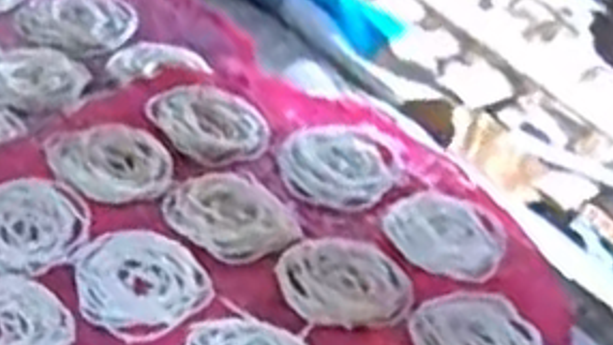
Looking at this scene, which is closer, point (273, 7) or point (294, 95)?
point (294, 95)

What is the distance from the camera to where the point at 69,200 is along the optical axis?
0.653 meters

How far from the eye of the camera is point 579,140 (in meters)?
1.045

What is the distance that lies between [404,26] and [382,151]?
1.255ft

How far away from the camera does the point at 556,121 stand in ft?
3.436

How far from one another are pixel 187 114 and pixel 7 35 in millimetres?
142

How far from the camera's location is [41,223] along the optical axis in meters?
0.638

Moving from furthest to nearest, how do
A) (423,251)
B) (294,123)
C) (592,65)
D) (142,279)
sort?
(592,65) → (294,123) → (423,251) → (142,279)

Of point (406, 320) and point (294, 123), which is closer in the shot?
point (406, 320)

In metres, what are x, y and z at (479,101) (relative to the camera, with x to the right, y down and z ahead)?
(0.146, -0.060, 1.067)

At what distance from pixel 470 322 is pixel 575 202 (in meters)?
0.377

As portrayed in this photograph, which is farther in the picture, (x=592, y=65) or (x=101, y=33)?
(x=592, y=65)

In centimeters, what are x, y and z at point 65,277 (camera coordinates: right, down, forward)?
(-12.3, 5.4, 61.5)

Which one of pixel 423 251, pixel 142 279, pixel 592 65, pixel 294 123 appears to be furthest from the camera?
pixel 592 65

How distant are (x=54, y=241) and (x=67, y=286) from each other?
1.27 inches

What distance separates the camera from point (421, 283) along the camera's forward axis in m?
0.665

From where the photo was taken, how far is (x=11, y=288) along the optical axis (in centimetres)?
60.2

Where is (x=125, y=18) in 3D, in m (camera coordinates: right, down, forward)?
(-0.124, -0.106, 0.831)

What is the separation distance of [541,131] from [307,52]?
23.5cm

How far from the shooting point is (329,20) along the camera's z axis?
3.750 ft

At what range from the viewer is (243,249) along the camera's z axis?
2.171ft

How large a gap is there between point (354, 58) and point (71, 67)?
1.357 ft

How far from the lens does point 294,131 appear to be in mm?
752
